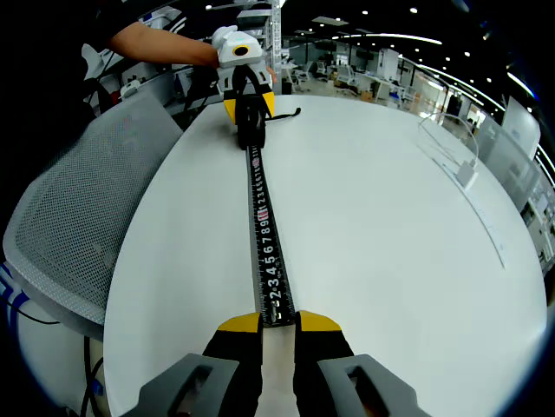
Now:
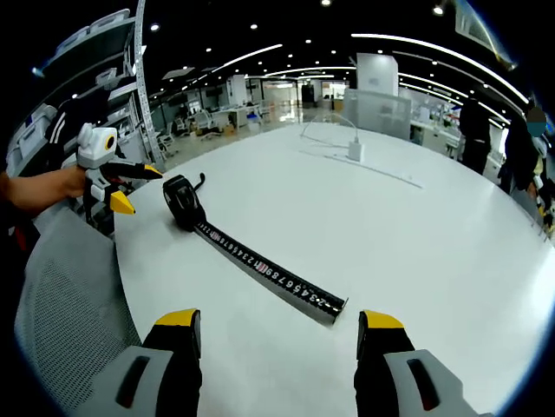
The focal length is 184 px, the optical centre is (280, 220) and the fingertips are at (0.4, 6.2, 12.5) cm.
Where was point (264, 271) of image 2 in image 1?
[261, 219]
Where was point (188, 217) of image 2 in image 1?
[246, 135]
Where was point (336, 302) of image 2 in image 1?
[288, 309]
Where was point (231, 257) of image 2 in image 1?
[250, 189]
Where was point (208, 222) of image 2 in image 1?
[261, 149]
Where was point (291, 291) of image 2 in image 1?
[261, 258]
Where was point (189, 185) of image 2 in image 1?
[263, 106]
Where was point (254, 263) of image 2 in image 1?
[261, 206]
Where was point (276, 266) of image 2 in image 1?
[273, 222]
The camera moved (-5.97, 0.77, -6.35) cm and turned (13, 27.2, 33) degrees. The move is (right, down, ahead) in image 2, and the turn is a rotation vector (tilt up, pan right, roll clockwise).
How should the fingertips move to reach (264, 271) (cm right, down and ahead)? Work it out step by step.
Same point in image 1: (261, 219)
Lens distortion: small
With the camera's turn undone = (261, 219) rotated by (-13, -27.2, -33) degrees = (180, 305)
Disparity in x = 180 - 264 = -84 px
Pixels from centre = 180 - 280 = -100 px
Depth = (focal length · move right - pixels from centre · move ahead) / disparity = (184 · (-5.97) - (-100) · (-6.35)) / (-84) = (-1098.48 - 635) / (-84) = -1733.48 / (-84) = 20.6 cm
Right of the camera ≈ -1.9 cm
Down from the camera ≈ 5.9 cm
From the fingertips = (right, down, depth) - fingertips = (-1.9, 5.9, 20.6) - (0.4, 6.2, 12.5) = (-2.3, -0.3, 8.1) cm
Would closing now pinch that exact spot? no
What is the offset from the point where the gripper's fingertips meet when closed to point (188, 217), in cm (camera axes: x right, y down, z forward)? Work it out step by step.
Same point in image 1: (246, 135)
Lens distortion: small
With the camera's turn undone = (246, 135) rotated by (-13, -27.2, -33) degrees = (107, 230)
Disparity in x = 107 - 188 = -81 px
Pixels from centre = 107 - 280 = -173 px
Depth = (focal length · move right - pixels from centre · move ahead) / disparity = (184 · (-5.97) - (-173) · (-6.35)) / (-81) = (-1098.48 - 1098.55) / (-81) = -2197.03 / (-81) = 27.1 cm
Right of the camera ≈ -14.7 cm
Down from the camera ≈ -0.4 cm
From the fingertips = (right, down, depth) - fingertips = (-14.7, -0.4, 27.1) - (0.4, 6.2, 12.5) = (-15.1, -6.6, 14.6) cm
Would closing now pinch that exact spot? no
